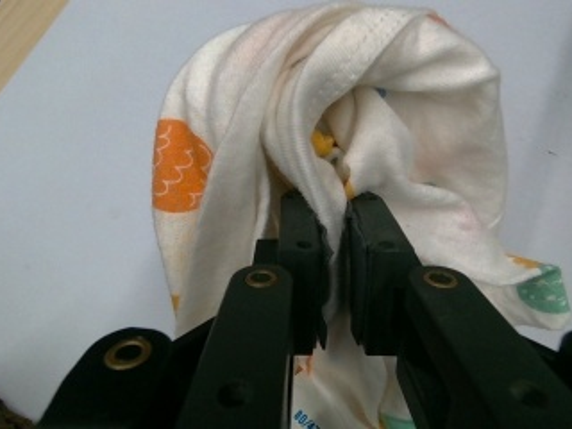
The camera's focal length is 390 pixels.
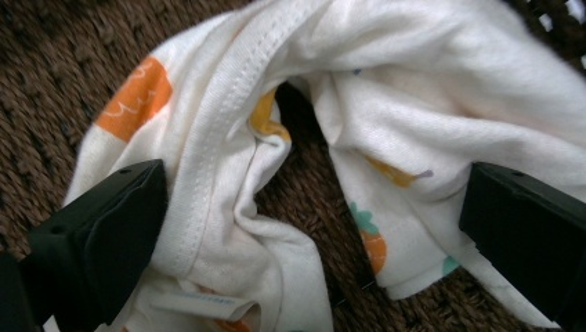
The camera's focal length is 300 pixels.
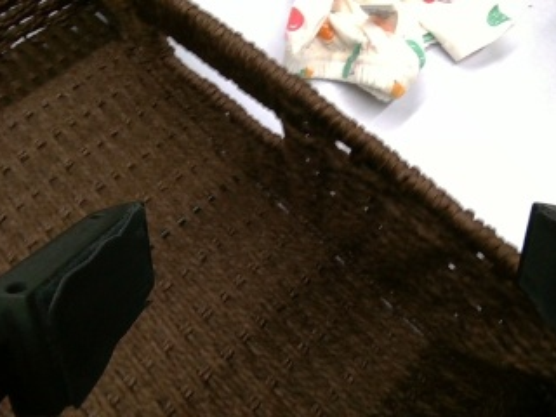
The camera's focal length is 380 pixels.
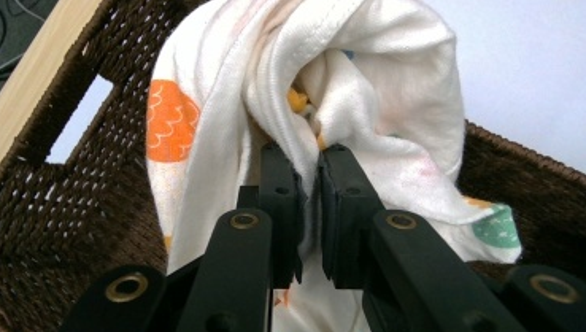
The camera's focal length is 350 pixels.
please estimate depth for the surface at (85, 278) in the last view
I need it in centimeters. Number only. 30.5
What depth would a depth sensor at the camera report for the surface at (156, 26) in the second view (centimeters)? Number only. 11.8
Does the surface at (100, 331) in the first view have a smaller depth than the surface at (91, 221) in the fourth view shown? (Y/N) Y
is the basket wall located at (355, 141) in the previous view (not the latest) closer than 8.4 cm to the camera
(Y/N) N
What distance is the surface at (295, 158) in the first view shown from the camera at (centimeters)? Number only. 9.9
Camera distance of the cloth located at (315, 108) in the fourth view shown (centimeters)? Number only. 12.0
